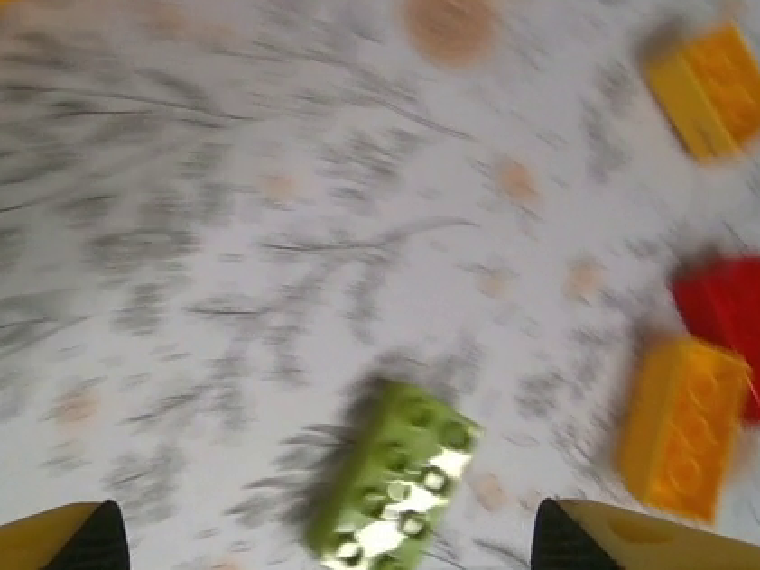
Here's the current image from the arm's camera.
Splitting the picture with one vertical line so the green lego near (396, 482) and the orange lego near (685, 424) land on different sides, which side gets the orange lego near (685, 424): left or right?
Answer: right
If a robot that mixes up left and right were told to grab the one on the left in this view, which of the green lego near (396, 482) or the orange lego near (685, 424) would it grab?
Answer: the orange lego
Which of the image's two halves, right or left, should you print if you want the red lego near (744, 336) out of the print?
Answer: left
